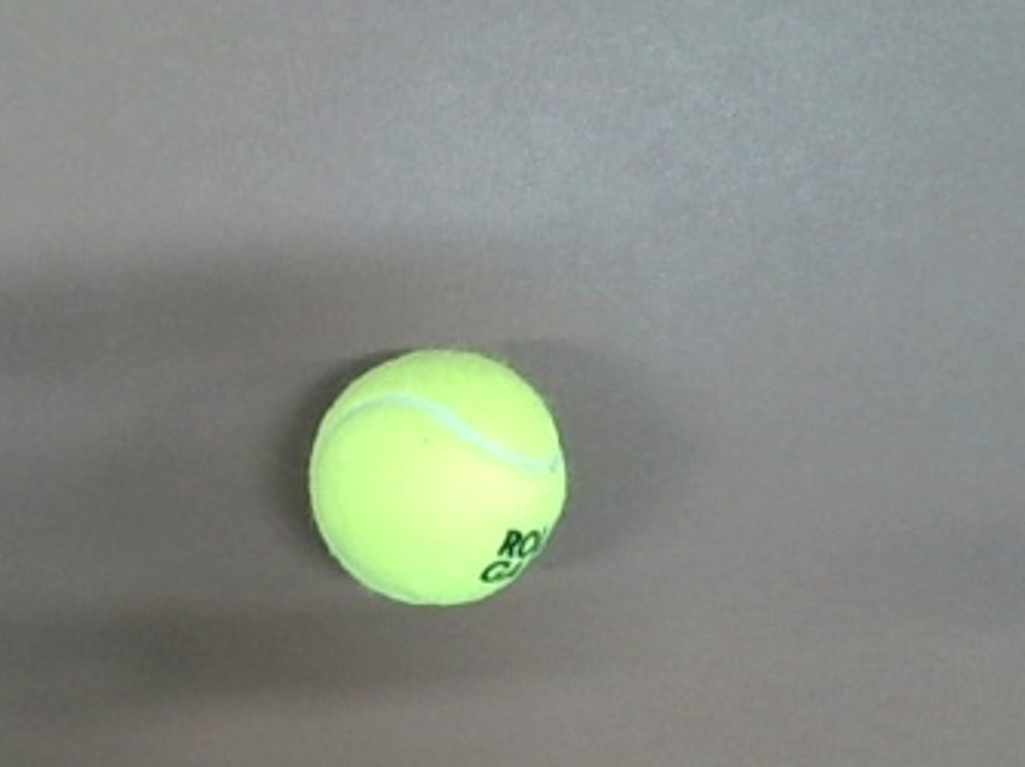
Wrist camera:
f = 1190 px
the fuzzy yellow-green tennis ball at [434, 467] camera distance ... 30 centimetres.
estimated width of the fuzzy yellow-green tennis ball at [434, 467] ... 7 centimetres.
